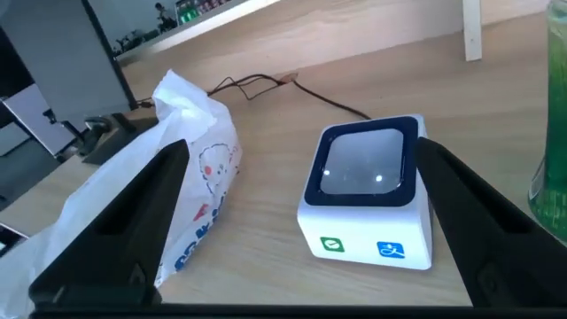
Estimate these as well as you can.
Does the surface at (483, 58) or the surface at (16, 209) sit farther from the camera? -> surface at (16, 209)
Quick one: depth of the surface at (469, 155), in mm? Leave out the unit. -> 267
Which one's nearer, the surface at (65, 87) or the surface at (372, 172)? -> surface at (372, 172)
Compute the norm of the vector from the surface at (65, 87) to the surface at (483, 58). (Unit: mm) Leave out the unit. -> 843
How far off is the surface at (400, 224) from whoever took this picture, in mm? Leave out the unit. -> 181
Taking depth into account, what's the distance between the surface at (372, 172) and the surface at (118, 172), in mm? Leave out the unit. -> 373
